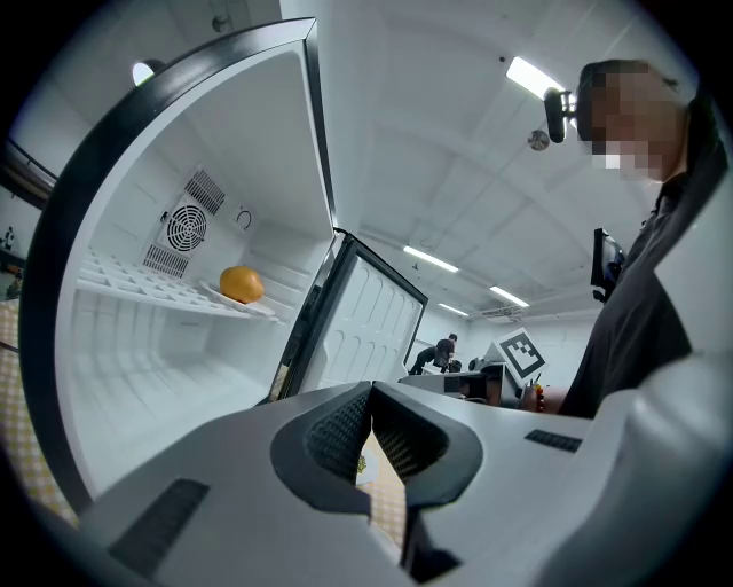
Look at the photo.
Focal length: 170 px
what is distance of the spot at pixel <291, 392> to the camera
It's 35.1 centimetres away.
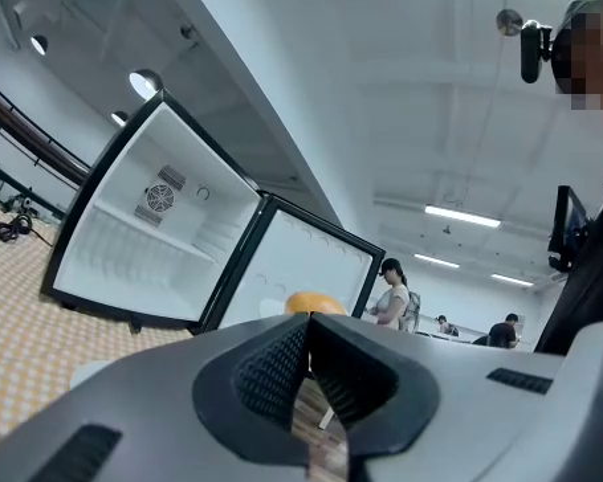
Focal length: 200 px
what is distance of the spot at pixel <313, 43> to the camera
It's 149.4 centimetres away.
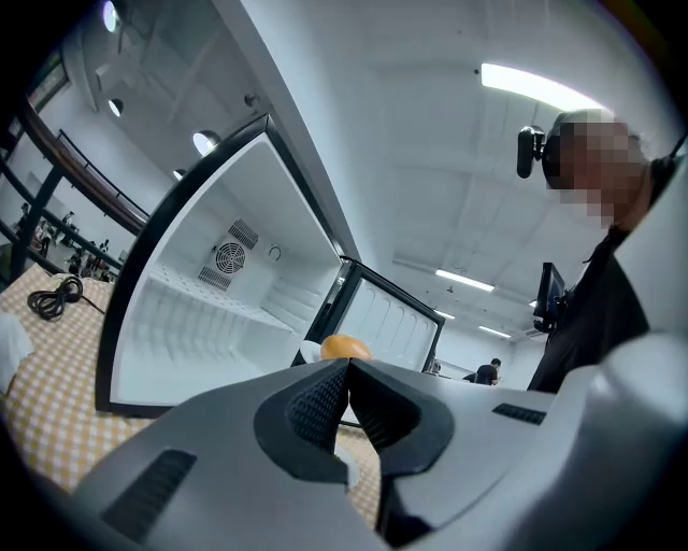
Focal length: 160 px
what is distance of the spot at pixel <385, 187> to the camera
It's 260.4 centimetres away.
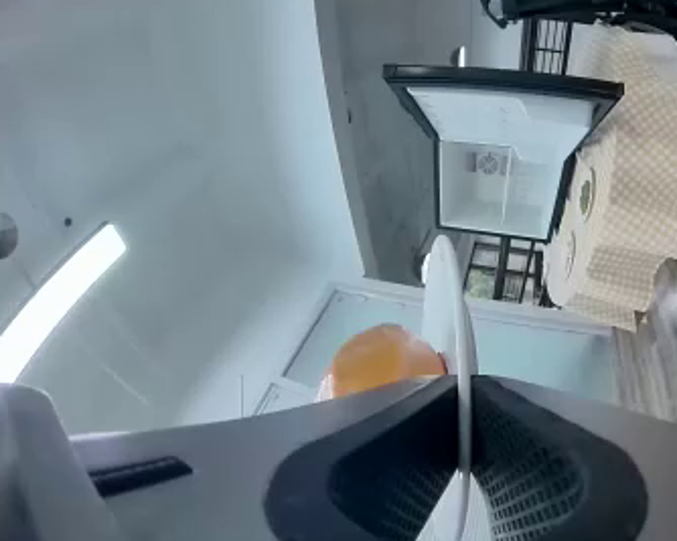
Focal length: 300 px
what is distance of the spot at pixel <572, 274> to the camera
It's 68.5 centimetres away.
